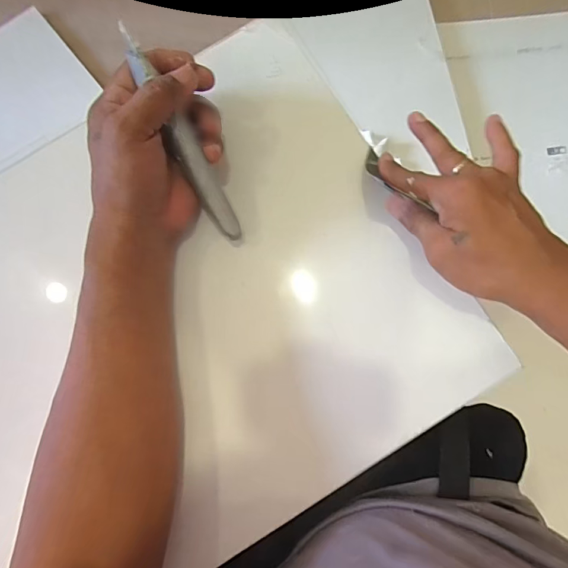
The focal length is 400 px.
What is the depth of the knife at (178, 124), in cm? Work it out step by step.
Edges: (120, 21), (234, 241)
Physical size parallel to the image plane ≈ 18.0 cm
Apparent size = √((234 − 120)² + (241 − 21)²) = 248 px
Depth = focal length × physical size ÷ apparent size = 400 × 18.0 ÷ 248 = 29.0 cm
